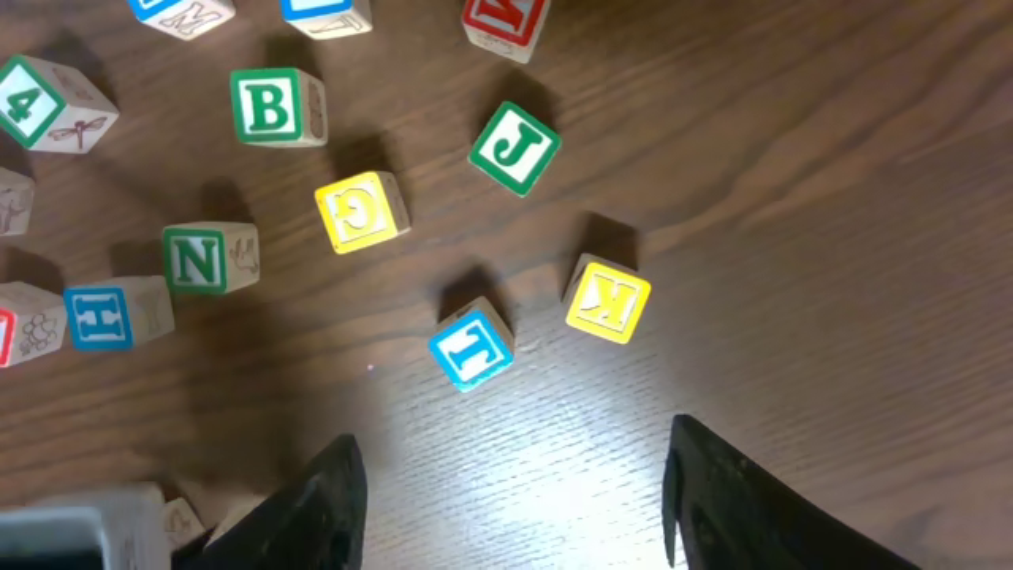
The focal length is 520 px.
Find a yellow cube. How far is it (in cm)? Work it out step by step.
Position in the image: (360, 203)
Opposite edges: (351, 177), (374, 244)
Size in the image = √((374 − 351)² + (244 − 177)²) = 71 px
True size ≈ 3.1 cm
Distance from the camera = focal length × true size ÷ size in the image = 520 × 3.1 ÷ 71 = 22.7 cm
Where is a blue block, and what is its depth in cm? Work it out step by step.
Position in the image: (97, 303)
Opposite edges: (92, 287), (104, 351)
Size in the image = √((104 − 92)² + (351 − 287)²) = 65 px
True size ≈ 3.1 cm
Distance from the camera = focal length × true size ÷ size in the image = 520 × 3.1 ÷ 65 = 24.8 cm
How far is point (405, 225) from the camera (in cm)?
24.6
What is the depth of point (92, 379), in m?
0.278
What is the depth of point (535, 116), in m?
0.243
